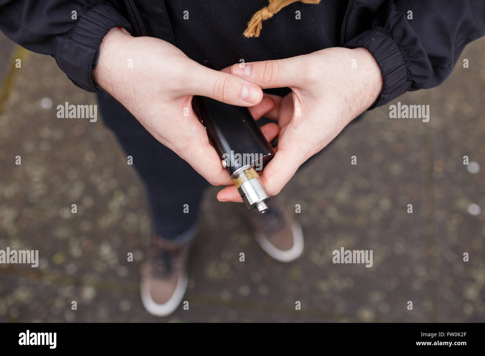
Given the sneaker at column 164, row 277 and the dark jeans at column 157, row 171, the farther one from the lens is the sneaker.
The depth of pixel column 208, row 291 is 1.2m.
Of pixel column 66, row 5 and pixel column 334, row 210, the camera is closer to pixel column 66, row 5.
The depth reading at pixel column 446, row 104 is 1.4m.
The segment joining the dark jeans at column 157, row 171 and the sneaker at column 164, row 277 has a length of 0.4m.
